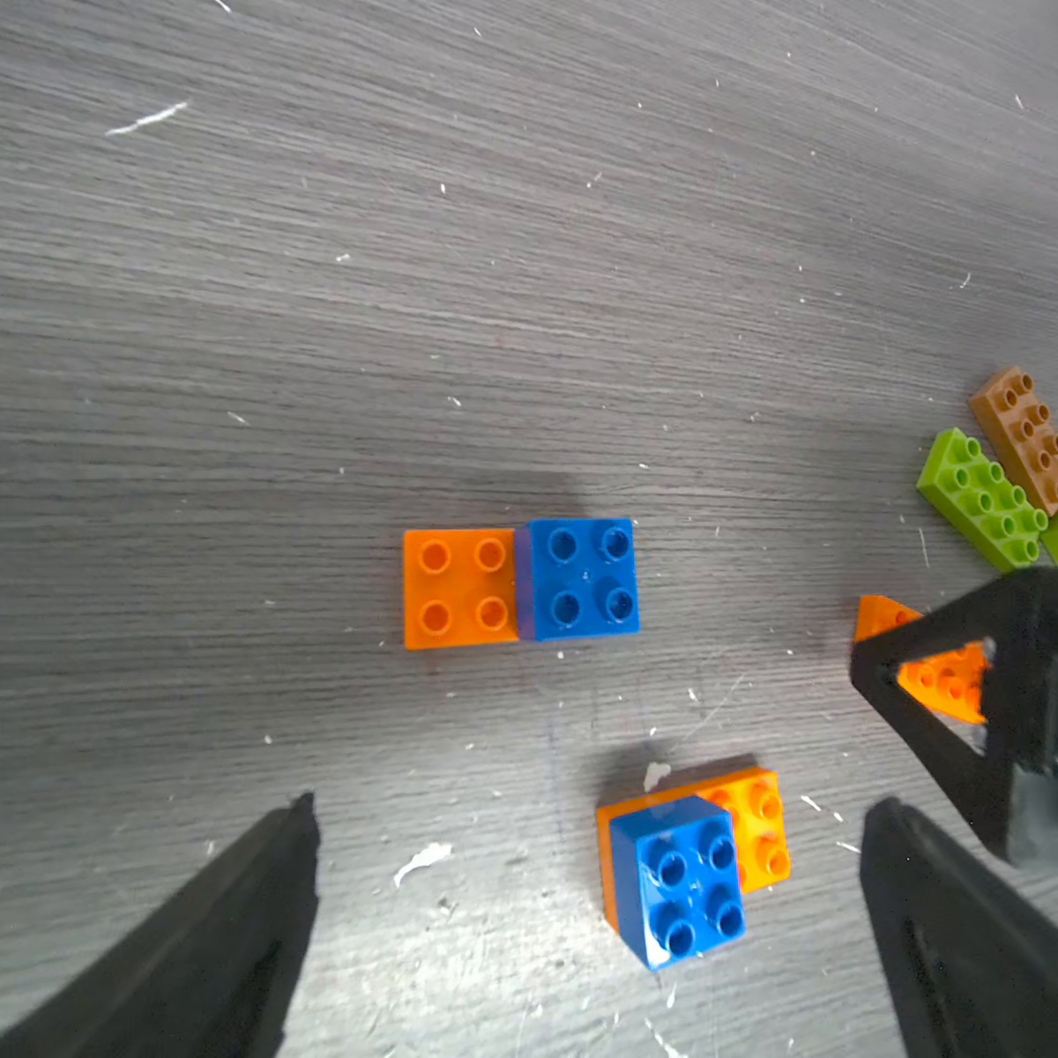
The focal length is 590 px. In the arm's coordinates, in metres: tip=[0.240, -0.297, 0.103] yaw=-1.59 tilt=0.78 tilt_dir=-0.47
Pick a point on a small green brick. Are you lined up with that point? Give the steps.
Small green brick: at (979, 501)
Where the gripper would land if lowered vertically: (456, 758)
Offset right in the picture ≈ 0.218 m
Offset up in the picture ≈ 0.088 m
Picture right, in the arm's axes = (cos(yaw), sin(yaw)) = (cos(-1.59), sin(-1.59)) = (-0.019, -1.000)
Picture up, in the arm's axes = (-sin(yaw), cos(yaw)) = (1.000, -0.019)
Move = offset right × picture right + offset up × picture up = 0.218 × (-0.019, -1.000) + 0.088 × (1.000, -0.019) = (0.084, -0.220) m
Goal = tip + move = (0.240, -0.297) + (0.084, -0.220) = (0.324, -0.517) m
Length of the move = √(0.084² + (-0.220)²) = 0.235 m
Lined up (within 0.02 m)? 0.235 ≥ 0.02, so no
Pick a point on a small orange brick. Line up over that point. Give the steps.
Small orange brick: at (462, 575)
Where the gripper would land if lowered vertically: (456, 758)
Offset right in the picture ≈ -0.002 m
Offset up in the picture ≈ 0.049 m
Picture right, in the arm's axes = (cos(yaw), sin(yaw)) = (cos(-1.59), sin(-1.59)) = (-0.019, -1.000)
Picture up, in the arm's axes = (-sin(yaw), cos(yaw)) = (1.000, -0.019)
Move = offset right × picture right + offset up × picture up = -0.002 × (-0.019, -1.000) + 0.049 × (1.000, -0.019) = (0.049, 0.001) m
Goal = tip + move = (0.240, -0.297) + (0.049, 0.001) = (0.289, -0.296) m
Length of the move = √(0.049² + 0.001²) = 0.049 m
Lined up to begin with (within 0.02 m)? 0.049 ≥ 0.02, so no
